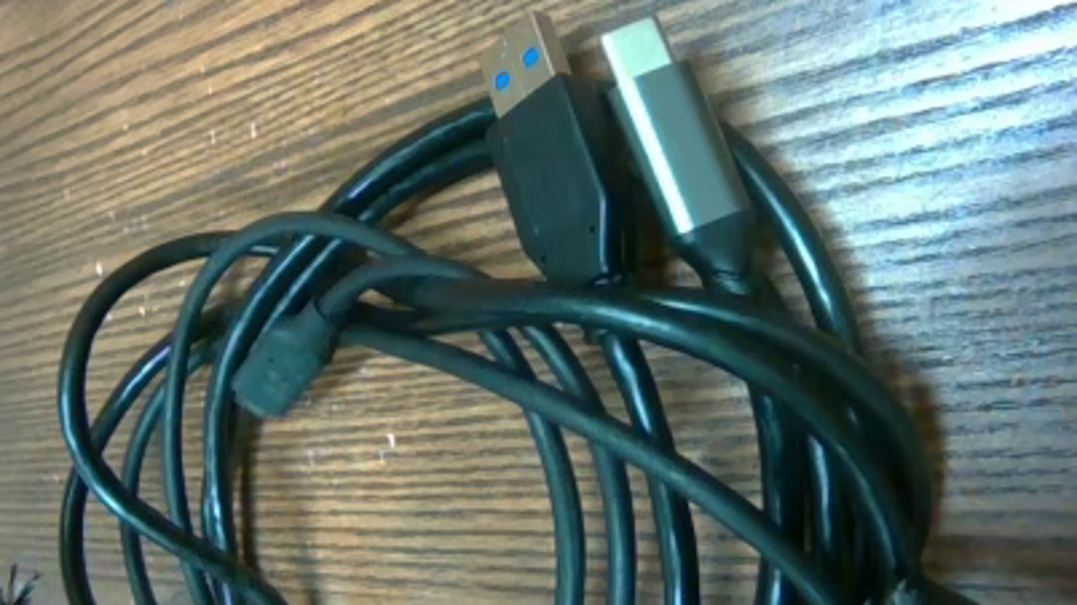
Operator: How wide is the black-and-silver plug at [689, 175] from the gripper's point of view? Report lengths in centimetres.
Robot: 1.1 cm.
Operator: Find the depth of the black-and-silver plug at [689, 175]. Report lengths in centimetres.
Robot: 10.6 cm.
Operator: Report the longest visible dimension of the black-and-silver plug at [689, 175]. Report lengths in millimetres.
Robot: 37 mm.
